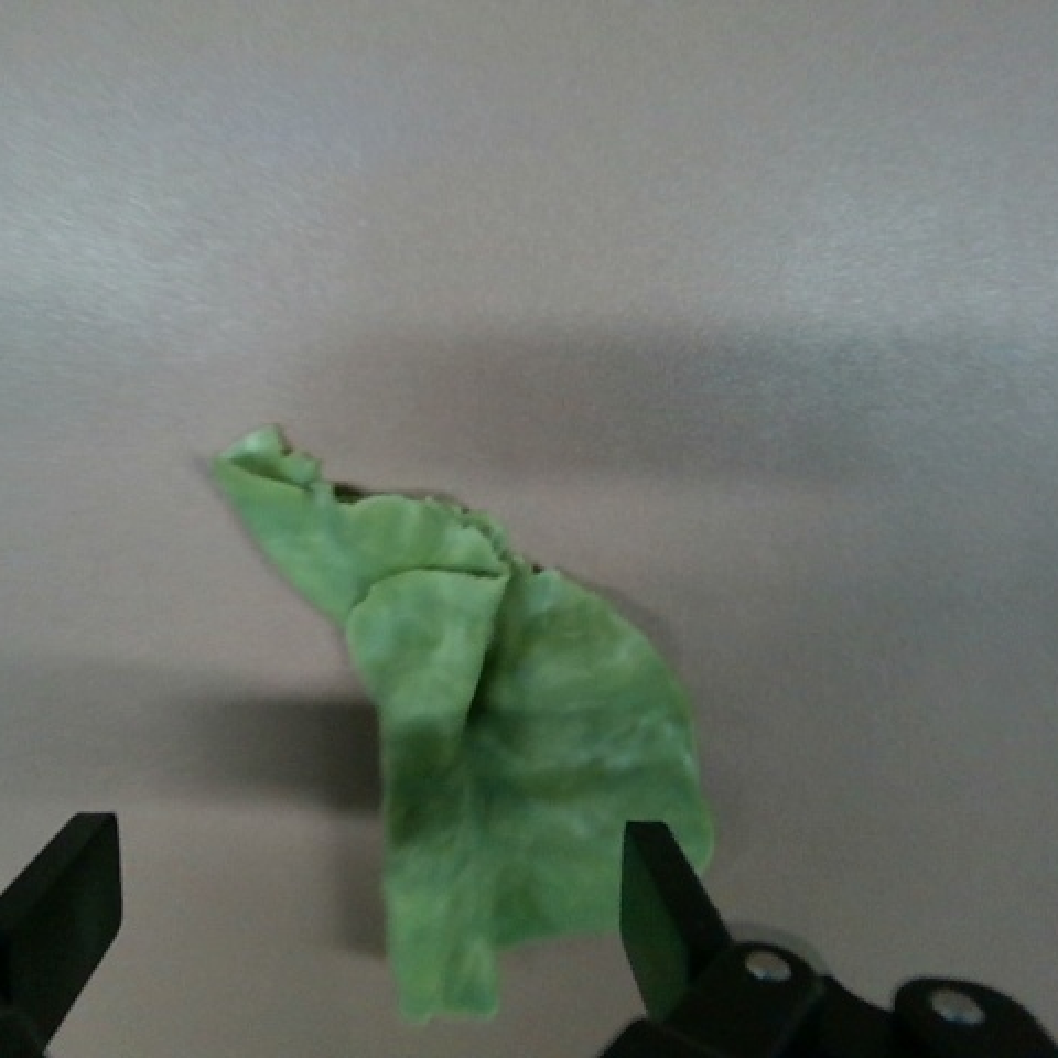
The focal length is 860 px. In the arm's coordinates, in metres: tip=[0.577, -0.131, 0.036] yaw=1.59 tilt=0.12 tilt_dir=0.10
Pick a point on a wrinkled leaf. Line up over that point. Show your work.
Wrinkled leaf: pixel (499, 739)
Spot straight below the gripper: (378, 792)
Gap right in the image ≈ 0.028 m
Gap up in the image ≈ 0.008 m
Image right, in the arm's axes = (cos(yaw), sin(yaw)) = (cos(1.59), sin(1.59)) = (-0.019, 1.000)
Image up, in the arm's axes = (-sin(yaw), cos(yaw)) = (-1.000, -0.019)
Move = gap right · image right + gap up · image up = 0.028 · (-0.019, 1.000) + 0.008 · (-1.000, -0.019) = (-0.009, 0.028) m
Goal = tip + move = (0.577, -0.131) + (-0.009, 0.028) = (0.568, -0.103) m
Length of the move = √((-0.009)² + 0.028²) = 0.029 m
Lined up before moving (within 0.02 m)? 0.029 ≥ 0.02, so no
